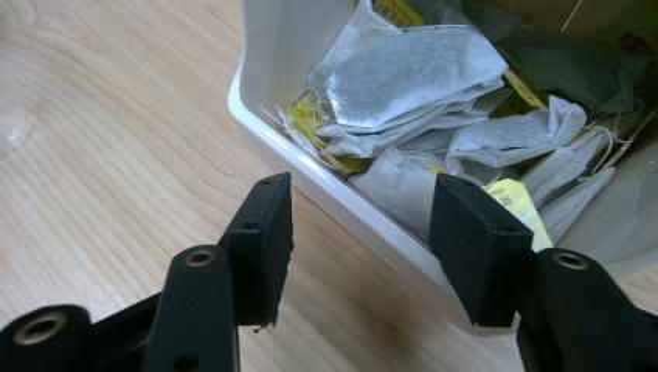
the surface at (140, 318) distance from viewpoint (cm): 6
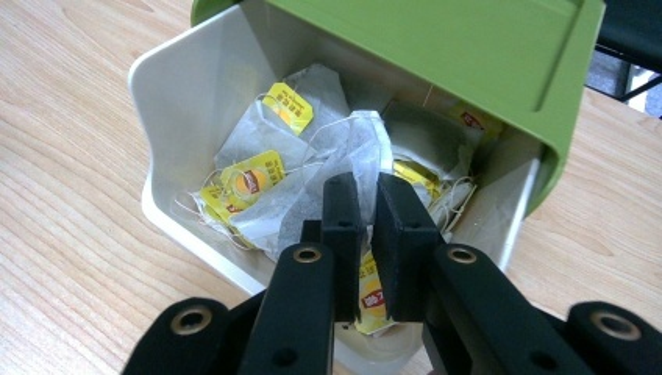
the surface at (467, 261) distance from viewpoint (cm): 7
